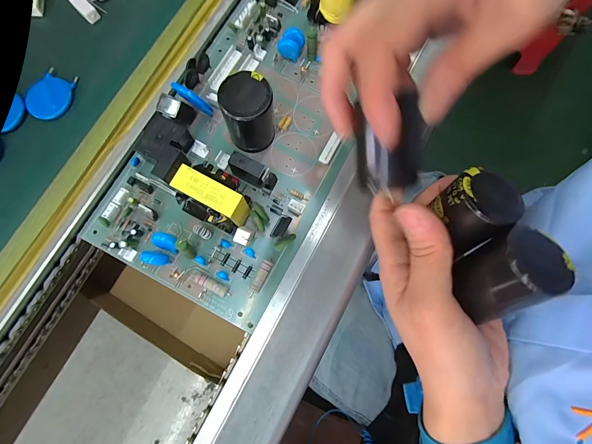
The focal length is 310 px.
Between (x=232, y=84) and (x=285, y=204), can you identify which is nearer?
(x=232, y=84)

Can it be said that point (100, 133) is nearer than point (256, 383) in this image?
No

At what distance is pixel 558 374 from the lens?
0.17 metres

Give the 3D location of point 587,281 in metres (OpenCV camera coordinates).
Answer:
(0.167, 0.034, 0.180)

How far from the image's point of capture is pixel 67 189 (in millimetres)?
220

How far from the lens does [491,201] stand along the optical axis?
0.15 meters

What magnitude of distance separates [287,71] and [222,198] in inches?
5.34

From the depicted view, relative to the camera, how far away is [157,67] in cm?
23.9

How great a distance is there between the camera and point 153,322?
12.12 inches

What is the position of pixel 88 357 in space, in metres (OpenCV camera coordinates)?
(-0.200, 0.131, 0.305)

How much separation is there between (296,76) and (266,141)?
0.06 metres

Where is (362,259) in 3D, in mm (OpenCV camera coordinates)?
(47, 26, 221)

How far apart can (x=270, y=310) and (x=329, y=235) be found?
6.6 centimetres

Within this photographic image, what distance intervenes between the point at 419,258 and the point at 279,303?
0.10m

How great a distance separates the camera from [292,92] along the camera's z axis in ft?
0.83

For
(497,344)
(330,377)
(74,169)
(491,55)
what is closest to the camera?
(491,55)

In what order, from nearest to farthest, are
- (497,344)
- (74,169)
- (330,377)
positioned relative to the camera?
(497,344) → (74,169) → (330,377)

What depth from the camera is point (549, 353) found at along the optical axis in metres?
0.17

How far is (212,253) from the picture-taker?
22.8cm

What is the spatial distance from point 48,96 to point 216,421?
25.8 centimetres

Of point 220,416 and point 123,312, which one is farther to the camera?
point 123,312

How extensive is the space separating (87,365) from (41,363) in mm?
46

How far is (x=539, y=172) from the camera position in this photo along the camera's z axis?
1.17m
